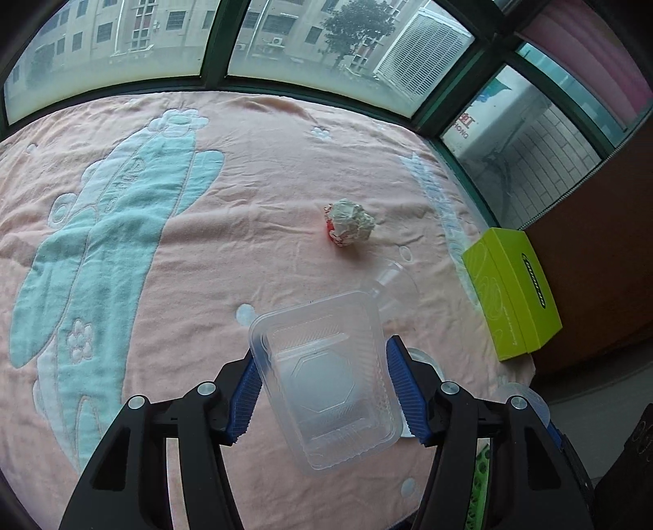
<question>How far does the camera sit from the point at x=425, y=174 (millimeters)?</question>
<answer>517 mm</answer>
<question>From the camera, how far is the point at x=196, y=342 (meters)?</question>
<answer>0.192 m</answer>
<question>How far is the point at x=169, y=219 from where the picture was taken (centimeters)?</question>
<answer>22.6 cm</answer>
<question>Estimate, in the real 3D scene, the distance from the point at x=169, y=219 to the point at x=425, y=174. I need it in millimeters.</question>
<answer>525 mm</answer>
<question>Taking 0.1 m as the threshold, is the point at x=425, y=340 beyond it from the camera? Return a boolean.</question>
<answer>true</answer>
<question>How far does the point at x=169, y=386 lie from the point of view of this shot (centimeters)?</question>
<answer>16.4 cm</answer>
